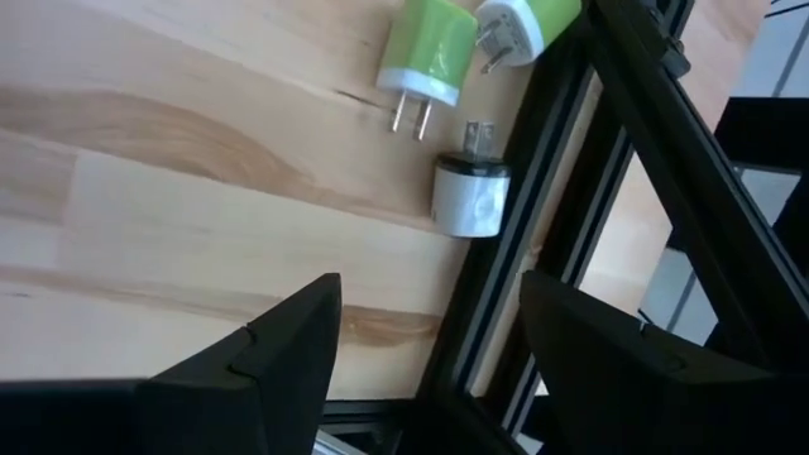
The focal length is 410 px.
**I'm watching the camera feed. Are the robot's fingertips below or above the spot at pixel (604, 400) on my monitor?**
above

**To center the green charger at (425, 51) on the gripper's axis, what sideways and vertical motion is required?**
left: 0.3 cm / up: 6.3 cm

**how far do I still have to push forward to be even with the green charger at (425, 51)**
7.1 cm

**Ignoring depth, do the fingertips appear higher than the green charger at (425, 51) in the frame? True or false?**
false

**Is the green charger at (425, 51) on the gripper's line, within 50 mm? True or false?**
false

